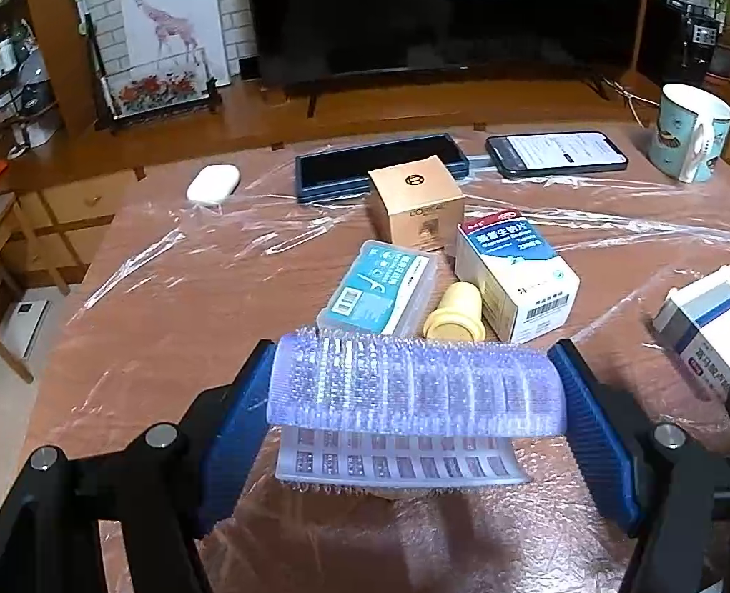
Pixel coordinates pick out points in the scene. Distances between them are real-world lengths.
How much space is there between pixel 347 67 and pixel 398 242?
106.8cm

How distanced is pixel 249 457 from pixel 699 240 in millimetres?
389

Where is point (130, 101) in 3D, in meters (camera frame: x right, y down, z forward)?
(-0.828, -0.633, 1.246)

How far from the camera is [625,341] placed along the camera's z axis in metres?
0.254

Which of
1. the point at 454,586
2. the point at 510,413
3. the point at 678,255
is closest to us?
the point at 510,413

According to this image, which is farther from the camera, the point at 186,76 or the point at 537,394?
the point at 186,76

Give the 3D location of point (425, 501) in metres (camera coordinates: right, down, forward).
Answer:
(0.028, 0.108, 0.210)

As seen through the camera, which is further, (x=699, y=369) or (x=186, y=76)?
(x=186, y=76)

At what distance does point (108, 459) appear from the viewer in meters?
0.077

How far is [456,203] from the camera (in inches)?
11.90

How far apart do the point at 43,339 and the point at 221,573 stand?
66.15 inches

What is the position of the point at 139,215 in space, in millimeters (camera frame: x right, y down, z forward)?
(-233, -75, 401)

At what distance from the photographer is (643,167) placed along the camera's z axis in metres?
0.379

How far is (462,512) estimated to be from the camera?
20.4 centimetres

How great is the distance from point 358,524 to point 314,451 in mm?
134

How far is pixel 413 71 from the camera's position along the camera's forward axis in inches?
47.09

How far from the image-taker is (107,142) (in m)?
1.287

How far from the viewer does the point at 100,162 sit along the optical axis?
1.197 meters

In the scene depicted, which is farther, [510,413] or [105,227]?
[105,227]

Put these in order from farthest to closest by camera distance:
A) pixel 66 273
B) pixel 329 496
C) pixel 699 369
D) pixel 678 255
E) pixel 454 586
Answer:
pixel 66 273, pixel 678 255, pixel 329 496, pixel 454 586, pixel 699 369

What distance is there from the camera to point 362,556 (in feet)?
0.636

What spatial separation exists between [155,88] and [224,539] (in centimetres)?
144.7

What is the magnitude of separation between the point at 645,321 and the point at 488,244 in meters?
0.129
